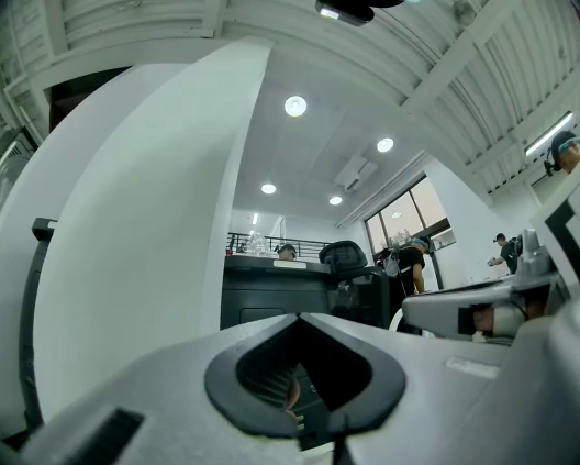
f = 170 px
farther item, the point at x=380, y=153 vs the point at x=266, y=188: the point at x=266, y=188
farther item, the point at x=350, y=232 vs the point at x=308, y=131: the point at x=350, y=232
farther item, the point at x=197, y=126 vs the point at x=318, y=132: the point at x=318, y=132
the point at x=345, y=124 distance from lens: 3.97 m
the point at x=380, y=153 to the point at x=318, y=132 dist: 2.15 m
